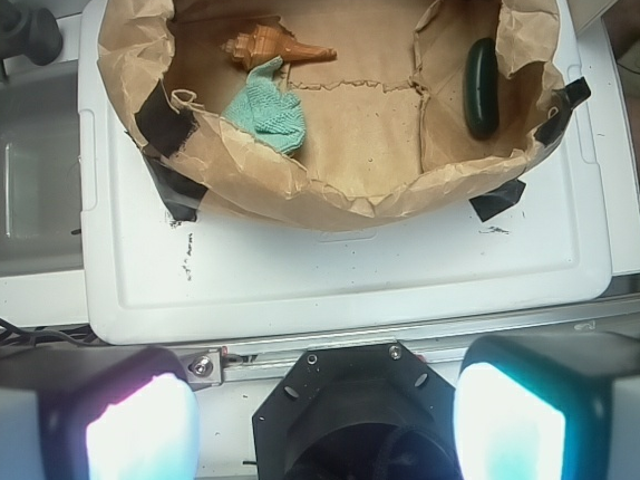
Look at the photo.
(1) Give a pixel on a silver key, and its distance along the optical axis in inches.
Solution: Not visible
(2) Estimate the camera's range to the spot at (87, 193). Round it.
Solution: 11 inches
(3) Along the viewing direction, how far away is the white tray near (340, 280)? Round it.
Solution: 11 inches
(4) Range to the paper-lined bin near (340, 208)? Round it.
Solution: 6 inches
